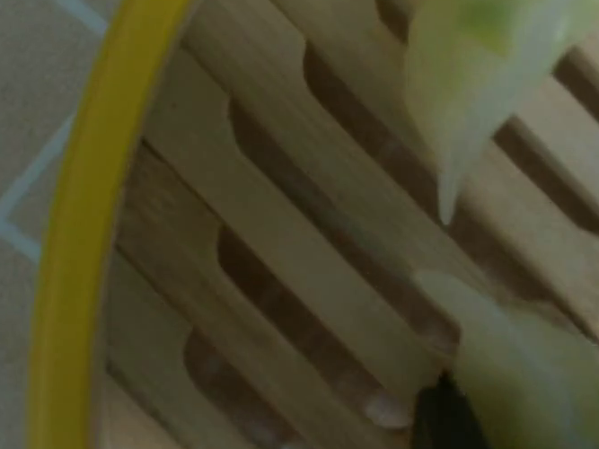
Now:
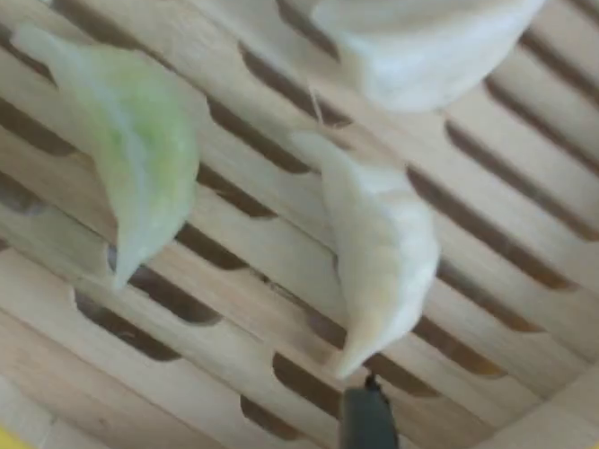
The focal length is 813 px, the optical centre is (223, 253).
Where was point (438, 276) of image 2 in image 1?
out of view
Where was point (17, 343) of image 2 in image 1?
out of view
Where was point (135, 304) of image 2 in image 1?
out of view
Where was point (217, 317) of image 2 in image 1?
out of view
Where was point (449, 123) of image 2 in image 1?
out of view
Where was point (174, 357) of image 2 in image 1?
out of view
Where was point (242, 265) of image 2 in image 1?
out of view
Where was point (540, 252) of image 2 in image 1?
out of view
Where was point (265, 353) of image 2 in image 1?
out of view
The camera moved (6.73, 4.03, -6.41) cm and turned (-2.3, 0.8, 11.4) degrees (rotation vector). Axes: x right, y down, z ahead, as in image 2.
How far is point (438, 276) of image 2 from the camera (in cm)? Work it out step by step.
Same point in image 1: out of view, so can't triangulate
Depth by eye ≈ 19.6 cm
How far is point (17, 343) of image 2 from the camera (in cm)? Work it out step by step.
Same point in image 1: out of view, so can't triangulate
Depth by eye ≈ 19.6 cm
